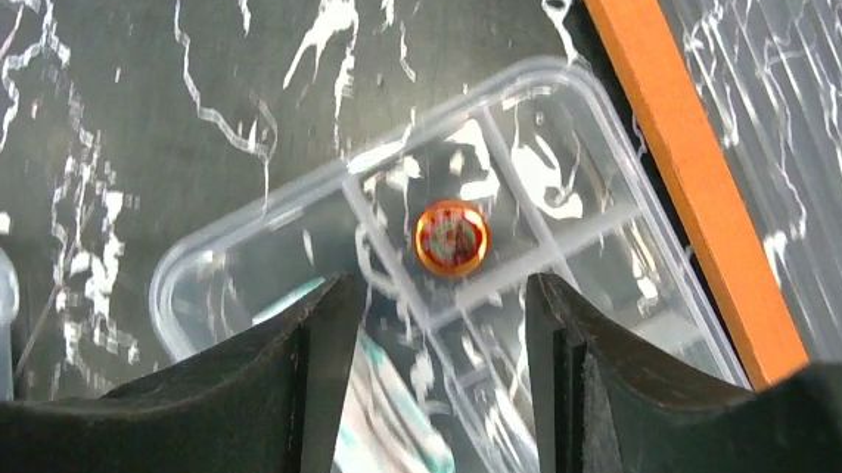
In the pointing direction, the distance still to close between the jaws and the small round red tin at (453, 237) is 4 centimeters.
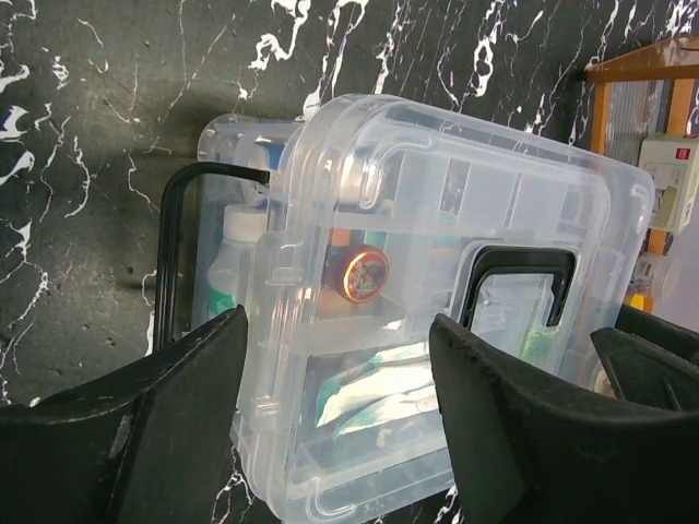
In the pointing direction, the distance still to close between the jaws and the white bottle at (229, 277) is 7 centimeters.
